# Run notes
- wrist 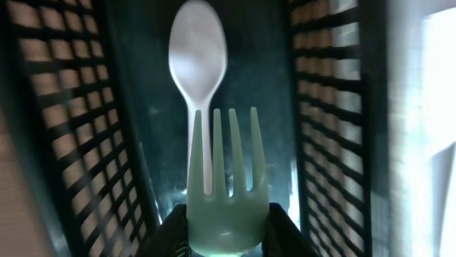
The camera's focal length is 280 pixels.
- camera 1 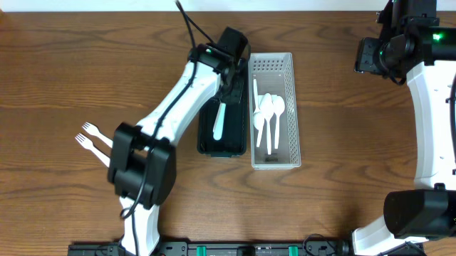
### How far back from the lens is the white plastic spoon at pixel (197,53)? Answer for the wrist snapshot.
15.5 centimetres

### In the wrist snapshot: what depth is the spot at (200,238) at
8.6 centimetres

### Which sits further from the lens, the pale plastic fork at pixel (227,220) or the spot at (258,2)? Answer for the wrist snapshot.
the spot at (258,2)

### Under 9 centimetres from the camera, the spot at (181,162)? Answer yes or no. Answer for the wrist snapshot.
no

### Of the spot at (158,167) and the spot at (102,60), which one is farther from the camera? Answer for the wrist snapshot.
the spot at (158,167)

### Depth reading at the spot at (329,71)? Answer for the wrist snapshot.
12.1 centimetres

